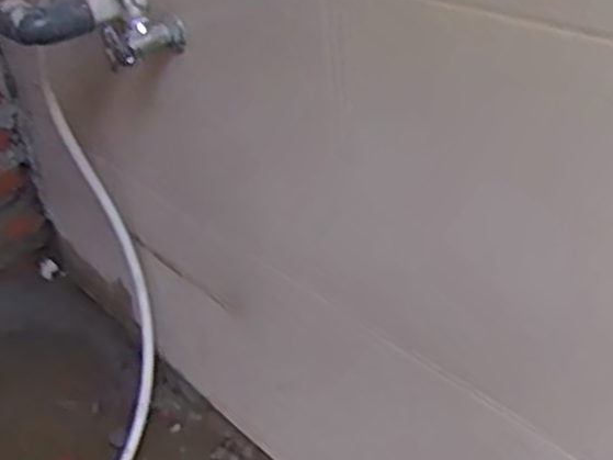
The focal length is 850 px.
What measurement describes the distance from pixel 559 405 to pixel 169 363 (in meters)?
0.554

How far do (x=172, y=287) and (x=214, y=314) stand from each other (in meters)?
0.063

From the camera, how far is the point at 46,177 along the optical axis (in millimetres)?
1280

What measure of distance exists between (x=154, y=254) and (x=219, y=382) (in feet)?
0.657

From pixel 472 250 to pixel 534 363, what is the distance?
12.2 cm

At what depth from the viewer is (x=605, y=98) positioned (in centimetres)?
61.7

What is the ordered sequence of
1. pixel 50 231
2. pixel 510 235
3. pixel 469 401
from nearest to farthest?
pixel 510 235, pixel 469 401, pixel 50 231

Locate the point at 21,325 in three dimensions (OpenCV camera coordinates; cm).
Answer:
(-45.8, 15.3, 137.8)

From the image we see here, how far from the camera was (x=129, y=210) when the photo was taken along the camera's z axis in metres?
1.048

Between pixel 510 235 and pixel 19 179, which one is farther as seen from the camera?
pixel 19 179

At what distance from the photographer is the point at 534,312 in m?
0.794

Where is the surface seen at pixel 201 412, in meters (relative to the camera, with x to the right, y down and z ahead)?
(-0.146, 0.251, 1.190)

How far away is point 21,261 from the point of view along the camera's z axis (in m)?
1.332

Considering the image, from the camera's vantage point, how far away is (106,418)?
47.02 inches

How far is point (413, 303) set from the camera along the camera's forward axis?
2.823ft

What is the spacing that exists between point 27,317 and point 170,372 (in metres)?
0.326

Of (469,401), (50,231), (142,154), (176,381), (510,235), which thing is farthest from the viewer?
(50,231)

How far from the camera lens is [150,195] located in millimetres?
1035

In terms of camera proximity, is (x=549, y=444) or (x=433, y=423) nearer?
(x=549, y=444)

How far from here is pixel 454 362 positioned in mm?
864

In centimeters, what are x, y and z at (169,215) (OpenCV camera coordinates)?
(-16.7, -1.8, 103.9)

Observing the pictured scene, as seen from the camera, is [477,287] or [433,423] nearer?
[477,287]

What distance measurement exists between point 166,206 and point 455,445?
435 mm
